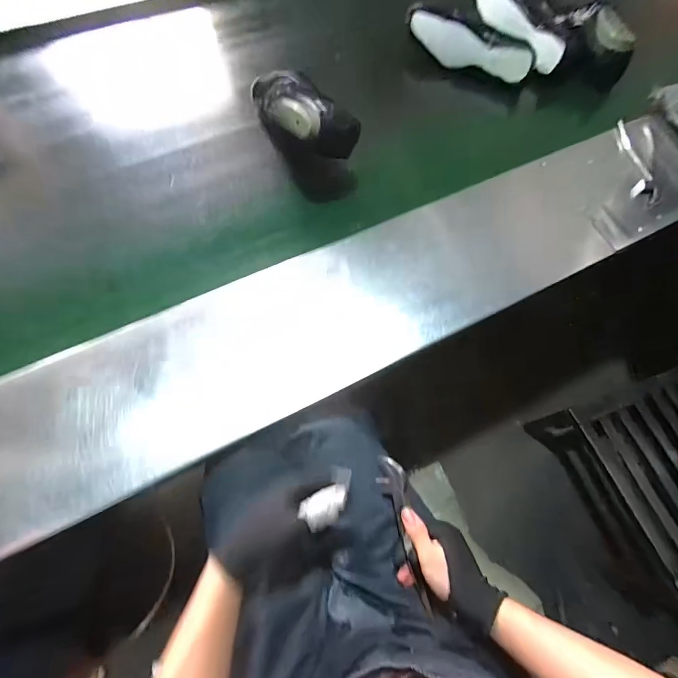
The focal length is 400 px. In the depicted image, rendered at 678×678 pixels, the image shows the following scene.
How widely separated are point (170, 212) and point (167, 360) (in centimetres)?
28.5

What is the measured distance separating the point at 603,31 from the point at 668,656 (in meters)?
1.492

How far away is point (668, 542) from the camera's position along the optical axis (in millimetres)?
943

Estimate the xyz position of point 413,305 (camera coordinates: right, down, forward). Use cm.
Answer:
(11.7, -5.4, 63.0)

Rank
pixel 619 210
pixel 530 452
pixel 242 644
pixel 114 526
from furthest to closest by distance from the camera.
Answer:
pixel 530 452 → pixel 114 526 → pixel 619 210 → pixel 242 644

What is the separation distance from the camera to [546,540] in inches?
49.42

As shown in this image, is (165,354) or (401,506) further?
(165,354)

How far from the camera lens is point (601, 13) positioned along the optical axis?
0.815 metres

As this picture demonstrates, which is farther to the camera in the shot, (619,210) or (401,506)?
(619,210)

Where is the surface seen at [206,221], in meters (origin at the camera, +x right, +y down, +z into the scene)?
(-0.232, -0.207, 0.701)

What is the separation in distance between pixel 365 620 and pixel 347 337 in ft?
1.261

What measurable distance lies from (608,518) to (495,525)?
339 mm

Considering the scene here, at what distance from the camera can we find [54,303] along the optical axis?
620mm

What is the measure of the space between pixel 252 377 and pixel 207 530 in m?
0.217

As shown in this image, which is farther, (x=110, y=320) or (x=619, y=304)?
(x=619, y=304)

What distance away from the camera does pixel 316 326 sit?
2.085 ft

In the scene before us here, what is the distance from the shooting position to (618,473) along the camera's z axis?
1.004 m

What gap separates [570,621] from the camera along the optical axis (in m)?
1.182

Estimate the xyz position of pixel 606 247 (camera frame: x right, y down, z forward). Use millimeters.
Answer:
(459, -157, 678)

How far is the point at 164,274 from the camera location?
2.241 feet

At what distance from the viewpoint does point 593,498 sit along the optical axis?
3.816 ft

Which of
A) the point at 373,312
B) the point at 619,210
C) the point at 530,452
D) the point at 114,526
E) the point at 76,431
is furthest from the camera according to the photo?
the point at 530,452

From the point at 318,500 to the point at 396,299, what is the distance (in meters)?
0.339
